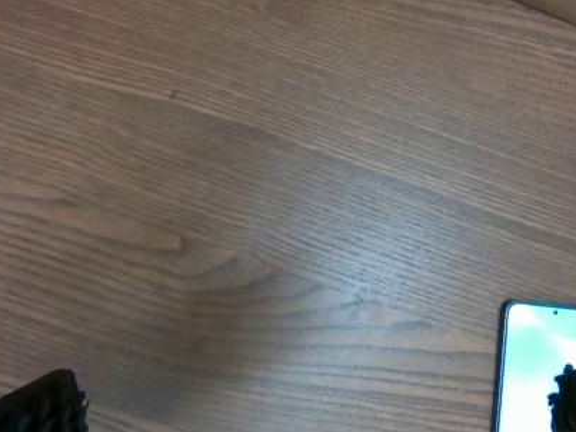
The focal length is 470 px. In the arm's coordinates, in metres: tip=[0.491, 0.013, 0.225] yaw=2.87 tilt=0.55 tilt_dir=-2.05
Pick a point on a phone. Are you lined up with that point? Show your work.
Phone: pixel (552, 332)
Going straight down, the gripper lands at: (264, 310)
Gap right in the image ≈ 0.207 m
Gap up in the image ≈ -0.015 m
Image right, in the arm's axes = (cos(yaw), sin(yaw)) = (cos(2.87), sin(2.87)) = (-0.963, 0.268)
Image up, in the arm's axes = (-sin(yaw), cos(yaw)) = (-0.268, -0.963)
Move = gap right * image right + gap up * image up = 0.207 * (-0.963, 0.268) + (-0.015) * (-0.268, -0.963) = (-0.195, 0.070) m
Target = tip + move = (0.491, 0.013) + (-0.195, 0.070) = (0.296, 0.083) m
Distance to move = sqrt((-0.195)^2 + 0.070^2) = 0.207 m
Lined up (within 0.02 m)? 0.207 >= 0.02, so no
